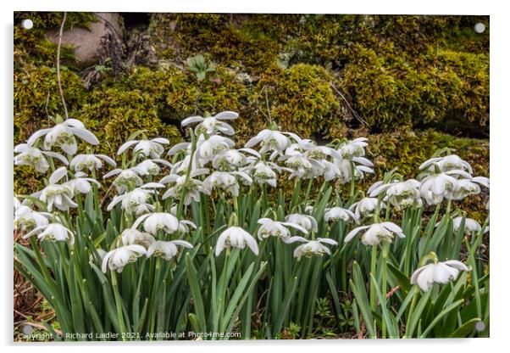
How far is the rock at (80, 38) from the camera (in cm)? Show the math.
Opposite edges: (50, 41), (119, 14)
Real size ~ 5.2 cm
Size in the image = sqrt((119 - 50)**2 + (41 - 14)**2) = 74 px
Focal length ~ 1850 px
Depth = focal length * real size / size in the image = 1850 * 5.2 / 74 = 130.0 cm
